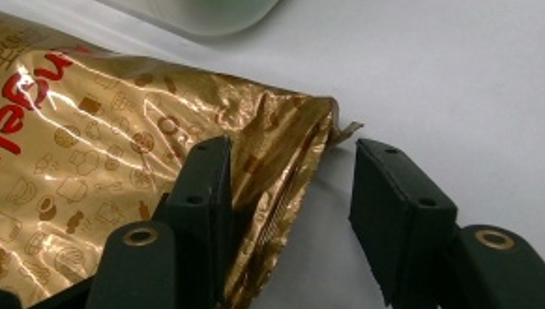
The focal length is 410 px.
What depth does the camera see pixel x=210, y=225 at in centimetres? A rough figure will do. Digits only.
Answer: 7
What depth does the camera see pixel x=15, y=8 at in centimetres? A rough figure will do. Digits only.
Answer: 18
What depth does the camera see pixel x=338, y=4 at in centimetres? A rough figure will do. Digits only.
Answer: 16
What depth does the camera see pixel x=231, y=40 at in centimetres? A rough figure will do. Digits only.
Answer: 15
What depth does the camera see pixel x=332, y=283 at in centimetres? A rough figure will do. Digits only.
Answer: 10
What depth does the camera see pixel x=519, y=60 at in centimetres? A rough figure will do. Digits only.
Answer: 13
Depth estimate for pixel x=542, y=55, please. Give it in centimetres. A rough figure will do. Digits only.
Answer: 13
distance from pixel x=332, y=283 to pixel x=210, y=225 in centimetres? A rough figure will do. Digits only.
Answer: 5
